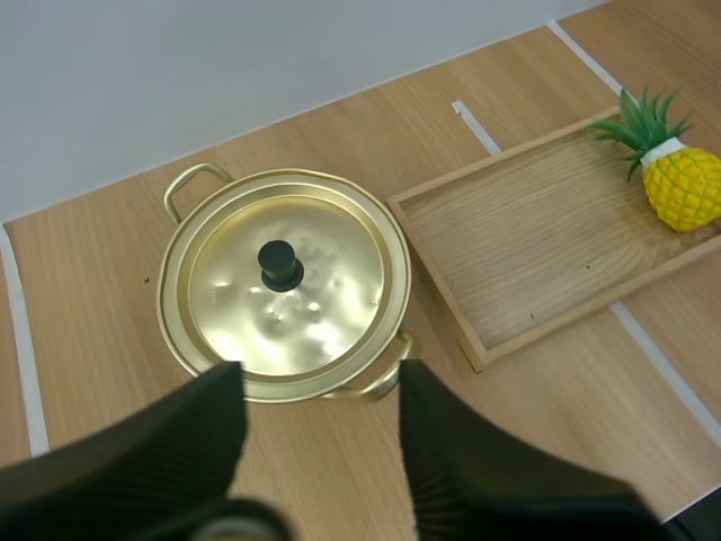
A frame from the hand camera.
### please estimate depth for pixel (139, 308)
Its depth is about 366 mm.

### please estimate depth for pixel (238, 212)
Its depth is about 321 mm.

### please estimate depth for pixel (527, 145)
Its depth is about 404 mm.

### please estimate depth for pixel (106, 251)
Its depth is about 390 mm.

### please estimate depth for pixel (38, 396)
Its depth is about 335 mm.

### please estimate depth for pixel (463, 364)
Its depth is about 341 mm.

